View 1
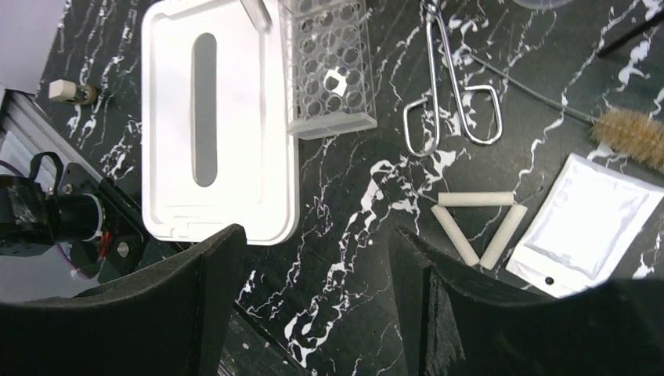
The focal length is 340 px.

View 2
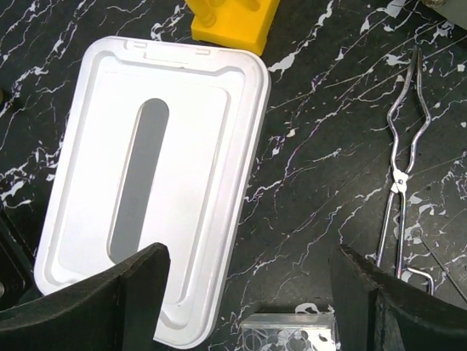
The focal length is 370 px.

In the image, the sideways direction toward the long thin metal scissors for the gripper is right.
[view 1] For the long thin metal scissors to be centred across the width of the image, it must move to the left.
